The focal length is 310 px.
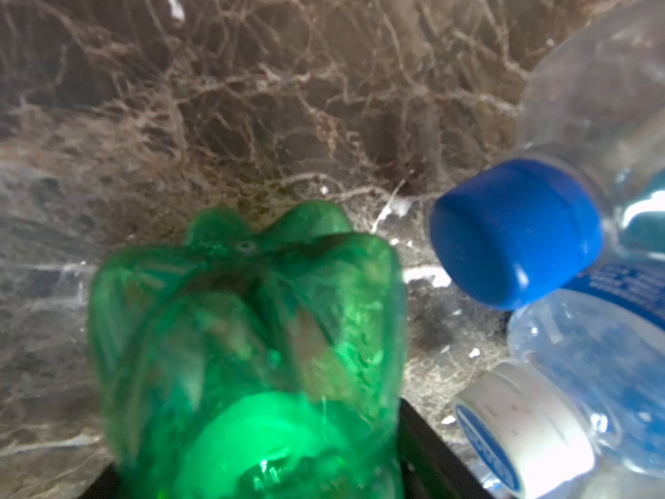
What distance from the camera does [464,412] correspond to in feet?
0.36

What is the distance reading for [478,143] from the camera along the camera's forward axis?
112mm

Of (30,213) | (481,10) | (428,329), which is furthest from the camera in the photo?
(428,329)

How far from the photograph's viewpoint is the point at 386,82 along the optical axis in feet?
0.30

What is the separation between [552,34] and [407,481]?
13.1 centimetres

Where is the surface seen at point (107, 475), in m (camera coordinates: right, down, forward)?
(-0.047, 0.044, 0.059)

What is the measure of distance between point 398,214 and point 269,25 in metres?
0.07

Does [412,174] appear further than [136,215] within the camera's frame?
Yes

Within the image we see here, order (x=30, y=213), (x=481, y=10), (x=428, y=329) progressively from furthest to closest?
1. (x=428, y=329)
2. (x=481, y=10)
3. (x=30, y=213)

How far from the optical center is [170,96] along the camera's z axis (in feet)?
0.23

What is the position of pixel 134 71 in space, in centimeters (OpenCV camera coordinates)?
(-4.8, -4.0, 6.6)

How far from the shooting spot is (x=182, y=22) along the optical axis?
0.221 feet

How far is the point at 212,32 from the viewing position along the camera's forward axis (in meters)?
0.07

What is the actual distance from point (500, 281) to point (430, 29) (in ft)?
0.23

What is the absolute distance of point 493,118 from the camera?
11.1 cm

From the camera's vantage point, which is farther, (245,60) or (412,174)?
(412,174)

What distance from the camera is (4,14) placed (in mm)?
53

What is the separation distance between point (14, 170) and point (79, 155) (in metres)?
0.01

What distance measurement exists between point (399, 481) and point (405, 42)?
10.6 centimetres

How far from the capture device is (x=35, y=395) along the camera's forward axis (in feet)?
0.26

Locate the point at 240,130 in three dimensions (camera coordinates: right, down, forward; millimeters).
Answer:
(-25, -30, 80)
